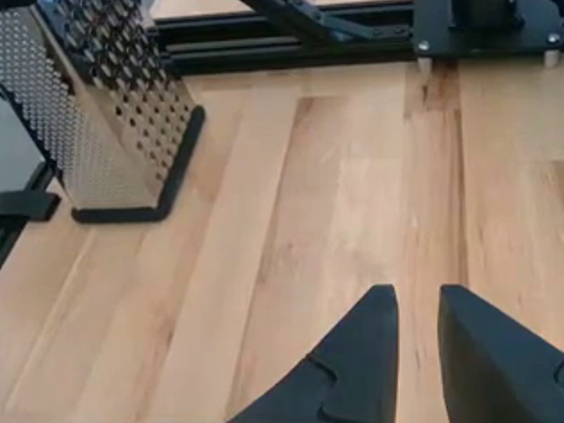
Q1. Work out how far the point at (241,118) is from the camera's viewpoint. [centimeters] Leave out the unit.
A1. 50.5

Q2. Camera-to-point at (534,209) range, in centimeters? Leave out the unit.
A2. 36.9

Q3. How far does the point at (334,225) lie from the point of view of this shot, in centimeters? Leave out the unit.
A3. 40.3

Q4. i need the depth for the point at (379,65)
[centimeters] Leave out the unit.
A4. 51.2

